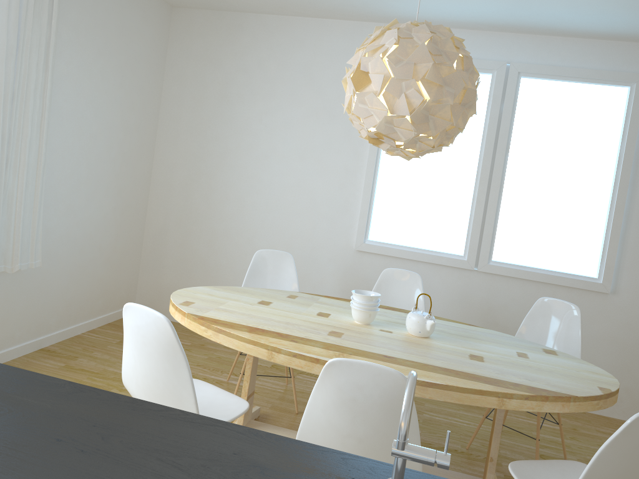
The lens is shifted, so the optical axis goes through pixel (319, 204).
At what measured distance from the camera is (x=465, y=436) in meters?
3.36

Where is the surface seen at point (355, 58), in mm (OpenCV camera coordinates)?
(167, -680, 2566)

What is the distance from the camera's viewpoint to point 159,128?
15.8ft

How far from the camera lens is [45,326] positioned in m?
3.81

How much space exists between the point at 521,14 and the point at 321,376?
2990 mm

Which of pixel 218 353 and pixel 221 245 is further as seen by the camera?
pixel 221 245

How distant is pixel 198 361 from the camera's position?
13.0 feet

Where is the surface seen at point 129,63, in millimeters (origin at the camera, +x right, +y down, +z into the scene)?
(-1475, -1093, 4287)

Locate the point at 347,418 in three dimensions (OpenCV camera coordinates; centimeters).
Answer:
(9, 68, 175)

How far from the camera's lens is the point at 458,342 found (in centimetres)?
272

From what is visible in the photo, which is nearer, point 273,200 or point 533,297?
point 533,297

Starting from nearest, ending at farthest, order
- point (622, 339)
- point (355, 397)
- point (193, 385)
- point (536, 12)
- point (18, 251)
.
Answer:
point (355, 397) < point (193, 385) < point (18, 251) < point (536, 12) < point (622, 339)

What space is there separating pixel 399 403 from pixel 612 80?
3.27 meters

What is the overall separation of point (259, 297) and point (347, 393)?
1.42 meters

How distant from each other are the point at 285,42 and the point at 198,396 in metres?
3.10

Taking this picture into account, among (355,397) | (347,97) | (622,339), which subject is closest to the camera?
(355,397)

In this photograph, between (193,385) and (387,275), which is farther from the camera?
(387,275)

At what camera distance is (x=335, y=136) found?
4461 mm

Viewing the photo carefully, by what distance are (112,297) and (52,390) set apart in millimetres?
3663

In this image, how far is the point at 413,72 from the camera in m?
2.33

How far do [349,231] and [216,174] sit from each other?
1239 mm

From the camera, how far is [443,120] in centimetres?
238

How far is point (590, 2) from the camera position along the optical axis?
3314mm
